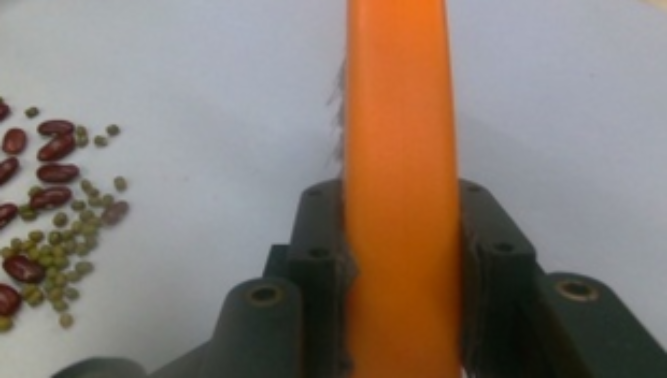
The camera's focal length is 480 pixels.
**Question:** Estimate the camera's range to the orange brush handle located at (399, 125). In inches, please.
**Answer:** about 3.5 in

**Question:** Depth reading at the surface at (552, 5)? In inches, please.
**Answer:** about 10.7 in

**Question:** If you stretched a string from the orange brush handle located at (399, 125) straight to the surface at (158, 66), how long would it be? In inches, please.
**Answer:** about 7.2 in

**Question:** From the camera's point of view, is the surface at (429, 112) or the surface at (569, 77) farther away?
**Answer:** the surface at (569, 77)

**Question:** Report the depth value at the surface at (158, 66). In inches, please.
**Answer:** about 9.3 in

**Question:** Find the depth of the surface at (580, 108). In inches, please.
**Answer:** about 8.8 in

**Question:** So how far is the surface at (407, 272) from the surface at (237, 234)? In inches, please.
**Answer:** about 4.4 in

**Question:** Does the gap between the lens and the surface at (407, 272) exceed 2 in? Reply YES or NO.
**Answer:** YES

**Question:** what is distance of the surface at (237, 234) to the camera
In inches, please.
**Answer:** about 7.2 in

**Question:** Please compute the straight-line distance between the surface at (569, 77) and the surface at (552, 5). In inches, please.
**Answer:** about 2.4 in

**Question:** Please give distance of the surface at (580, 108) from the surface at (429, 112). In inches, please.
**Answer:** about 6.7 in

